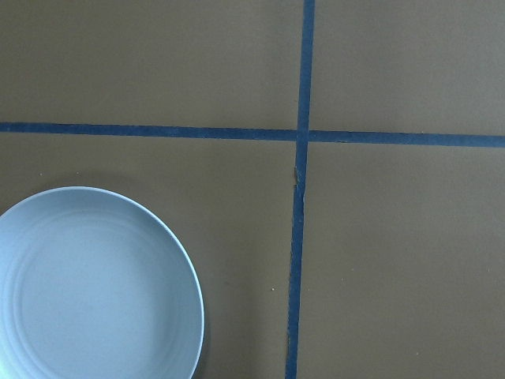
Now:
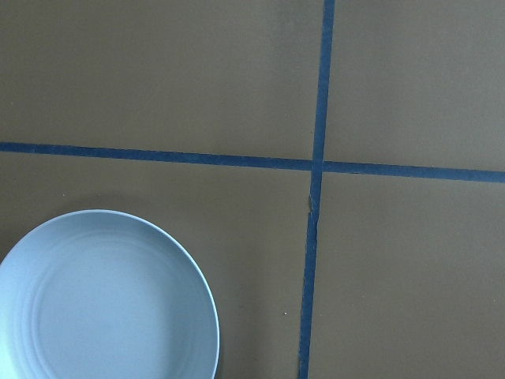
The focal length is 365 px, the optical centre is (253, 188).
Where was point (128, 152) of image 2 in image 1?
[106, 128]
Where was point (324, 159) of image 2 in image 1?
[309, 128]
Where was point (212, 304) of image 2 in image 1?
[196, 282]
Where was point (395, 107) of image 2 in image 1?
[382, 72]
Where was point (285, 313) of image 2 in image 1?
[272, 289]
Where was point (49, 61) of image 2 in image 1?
[21, 35]
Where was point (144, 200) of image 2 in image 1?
[124, 176]
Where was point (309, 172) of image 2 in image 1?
[294, 142]
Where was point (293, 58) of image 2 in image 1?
[275, 23]
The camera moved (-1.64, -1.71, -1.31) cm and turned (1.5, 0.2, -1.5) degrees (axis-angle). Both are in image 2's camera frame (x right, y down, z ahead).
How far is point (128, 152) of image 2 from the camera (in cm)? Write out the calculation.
Match in image 1: (106, 128)
Lens distortion: small
With the camera's turn undone = (106, 128) rotated by (-1.5, -0.2, 1.5) degrees = (107, 134)
Shift in x = 107 - 128 = -21 px
Pixels from centre = 107 - 253 = -146 px
Depth = (focal length × move right - pixels from centre × move ahead) / shift = (365 × (-1.64) - (-146) × (-1.31)) / (-21) = (-598.6 - 191.26) / (-21) = -789.86 / (-21) = 37.6 cm
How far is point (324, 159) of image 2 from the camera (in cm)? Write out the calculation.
Match in image 1: (309, 128)
Lens distortion: small
With the camera's turn undone = (309, 128) rotated by (-1.5, -0.2, 1.5) degrees = (309, 139)
Shift in y = 139 - 159 = -20 px
Pixels from centre = 139 - 188 = -49 px
Depth = (focal length × move down - pixels from centre × move ahead) / shift = (365 × (-1.71) - (-49) × (-1.31)) / (-20) = (-624.15 - 64.19) / (-20) = -688.34 / (-20) = 34.4 cm
